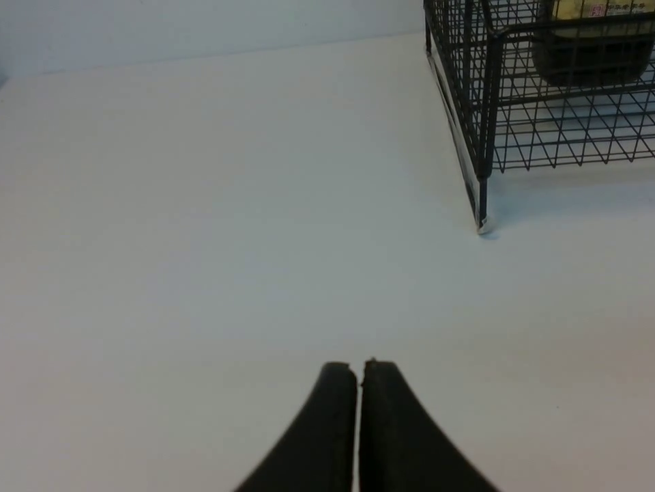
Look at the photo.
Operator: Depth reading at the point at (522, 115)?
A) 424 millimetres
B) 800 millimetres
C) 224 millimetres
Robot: A) 424 millimetres
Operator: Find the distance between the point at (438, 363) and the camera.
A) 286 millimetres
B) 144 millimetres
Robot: A) 286 millimetres
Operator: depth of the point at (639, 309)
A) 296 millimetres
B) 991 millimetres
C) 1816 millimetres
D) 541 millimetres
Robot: A) 296 millimetres
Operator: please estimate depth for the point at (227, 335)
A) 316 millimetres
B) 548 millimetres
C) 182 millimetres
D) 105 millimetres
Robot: A) 316 millimetres
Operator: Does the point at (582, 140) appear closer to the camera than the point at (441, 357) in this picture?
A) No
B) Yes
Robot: A) No
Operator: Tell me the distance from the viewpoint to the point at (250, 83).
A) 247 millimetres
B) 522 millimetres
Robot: B) 522 millimetres
